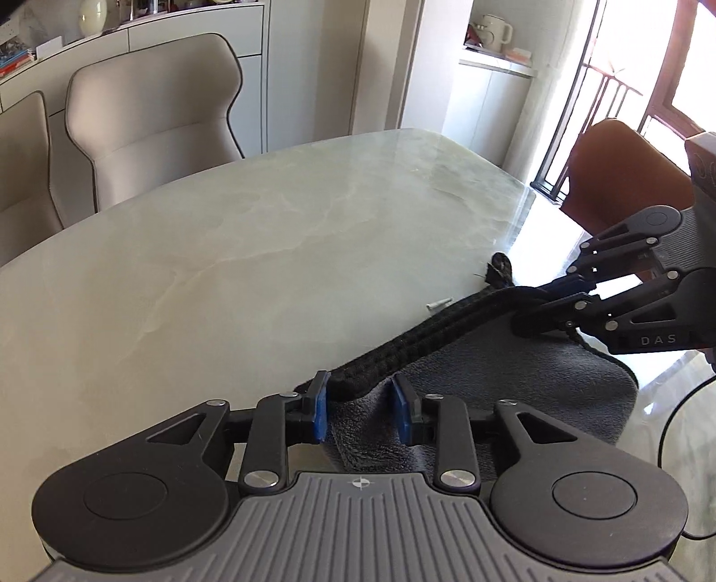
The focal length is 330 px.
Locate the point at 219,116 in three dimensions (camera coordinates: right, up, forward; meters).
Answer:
(-0.362, 0.478, 0.726)

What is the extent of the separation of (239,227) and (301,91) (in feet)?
3.358

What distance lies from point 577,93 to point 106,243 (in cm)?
242.0

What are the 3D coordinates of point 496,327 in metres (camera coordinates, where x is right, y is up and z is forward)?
(0.091, -0.018, 0.210)

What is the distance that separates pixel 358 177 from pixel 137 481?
0.336m

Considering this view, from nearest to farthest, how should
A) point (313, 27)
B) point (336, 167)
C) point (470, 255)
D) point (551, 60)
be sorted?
point (470, 255) < point (336, 167) < point (313, 27) < point (551, 60)

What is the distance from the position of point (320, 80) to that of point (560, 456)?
1289mm

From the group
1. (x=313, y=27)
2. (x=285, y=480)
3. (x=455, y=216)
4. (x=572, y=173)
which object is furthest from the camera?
(x=313, y=27)

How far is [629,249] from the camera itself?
159mm

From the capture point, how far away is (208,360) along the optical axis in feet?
0.604

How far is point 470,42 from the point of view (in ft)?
4.270

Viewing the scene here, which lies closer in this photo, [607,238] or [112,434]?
[112,434]

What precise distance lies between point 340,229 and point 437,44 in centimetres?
106.9

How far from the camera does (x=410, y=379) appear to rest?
0.175 metres

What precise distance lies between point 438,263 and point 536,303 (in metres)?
0.088

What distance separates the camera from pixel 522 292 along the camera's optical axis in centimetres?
20.6

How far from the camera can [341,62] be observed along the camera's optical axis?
3.331 ft

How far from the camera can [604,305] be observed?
14.6cm

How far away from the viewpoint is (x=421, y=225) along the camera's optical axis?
0.295 meters

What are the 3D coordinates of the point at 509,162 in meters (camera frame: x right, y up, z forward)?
(1.021, 0.939, 2.001)

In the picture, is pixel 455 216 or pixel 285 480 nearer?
pixel 285 480

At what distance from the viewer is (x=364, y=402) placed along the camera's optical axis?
0.157 meters

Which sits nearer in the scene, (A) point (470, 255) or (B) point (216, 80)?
(A) point (470, 255)
